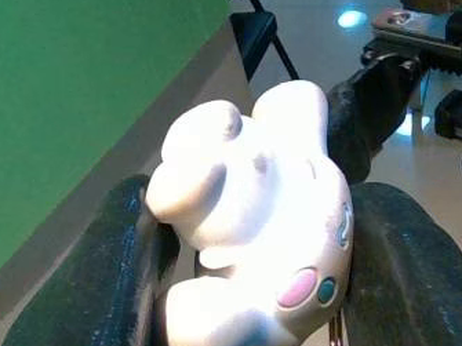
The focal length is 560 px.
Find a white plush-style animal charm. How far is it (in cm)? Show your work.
Pixel: (250, 190)
Edge pixels: (176, 229), (352, 217)
Span in pixels = √((352 - 176)² + (229 - 217)²) = 176 px
Real span ≈ 2.6 cm
Distance from the camera = focal length × real span / span in pixels = 560 × 2.6 / 176 = 8.3 cm
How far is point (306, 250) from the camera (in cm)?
7.9
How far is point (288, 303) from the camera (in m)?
0.078
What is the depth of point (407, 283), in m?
0.069
